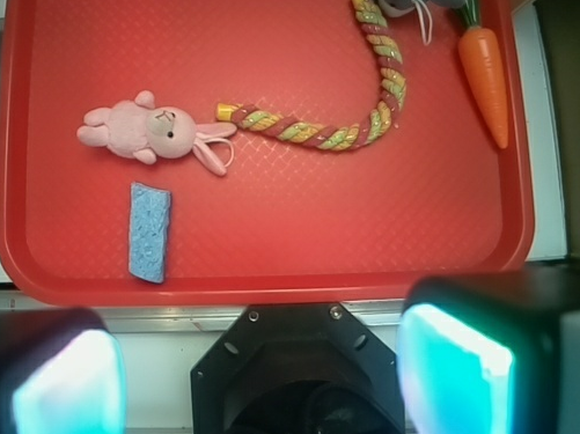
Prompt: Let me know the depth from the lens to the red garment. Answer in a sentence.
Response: I can't spot any red garment.

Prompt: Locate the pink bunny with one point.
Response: (151, 130)

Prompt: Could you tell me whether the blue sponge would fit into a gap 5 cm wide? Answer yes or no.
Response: yes

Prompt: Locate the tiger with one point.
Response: I don't see any tiger in this image.

